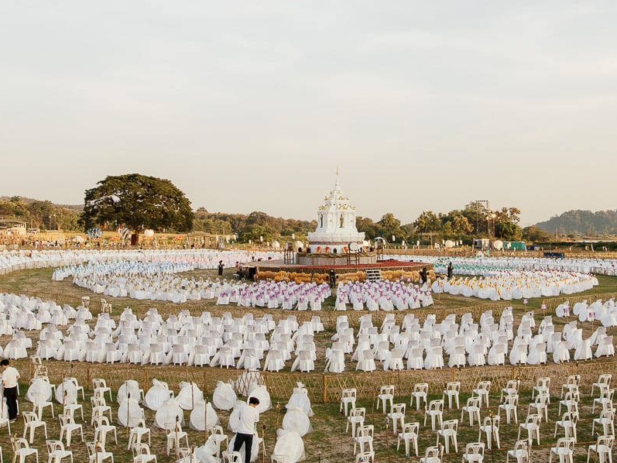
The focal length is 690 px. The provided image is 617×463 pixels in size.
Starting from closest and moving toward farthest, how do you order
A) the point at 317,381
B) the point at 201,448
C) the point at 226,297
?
the point at 201,448 → the point at 317,381 → the point at 226,297

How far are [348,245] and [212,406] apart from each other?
4123 cm

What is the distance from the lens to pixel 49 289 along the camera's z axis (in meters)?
40.2

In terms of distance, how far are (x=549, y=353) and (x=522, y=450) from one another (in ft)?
36.2

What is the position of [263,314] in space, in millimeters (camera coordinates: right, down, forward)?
(-1869, 3529, 29817)

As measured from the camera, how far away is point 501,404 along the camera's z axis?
15015 millimetres

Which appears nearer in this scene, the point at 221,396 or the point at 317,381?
the point at 221,396

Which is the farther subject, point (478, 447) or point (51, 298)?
point (51, 298)

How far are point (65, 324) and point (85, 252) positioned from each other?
41.2 meters

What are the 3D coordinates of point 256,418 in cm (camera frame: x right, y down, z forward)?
(-79, 292, 1108)

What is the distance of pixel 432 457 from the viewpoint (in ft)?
35.7

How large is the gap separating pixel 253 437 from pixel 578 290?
31194 millimetres

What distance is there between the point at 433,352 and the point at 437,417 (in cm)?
499

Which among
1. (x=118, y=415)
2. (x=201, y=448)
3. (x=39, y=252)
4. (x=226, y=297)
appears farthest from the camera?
(x=39, y=252)

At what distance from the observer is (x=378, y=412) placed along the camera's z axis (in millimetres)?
15540

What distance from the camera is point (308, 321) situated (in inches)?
941

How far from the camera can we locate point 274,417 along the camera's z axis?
14.9m

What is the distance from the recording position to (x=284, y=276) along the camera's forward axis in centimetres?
4211

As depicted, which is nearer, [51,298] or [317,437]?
[317,437]

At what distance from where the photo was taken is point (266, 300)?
3194 cm

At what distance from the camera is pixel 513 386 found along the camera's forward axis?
49.5 ft

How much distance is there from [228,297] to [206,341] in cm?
1229

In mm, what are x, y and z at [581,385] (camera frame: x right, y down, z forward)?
(6896, 3894, 17257)
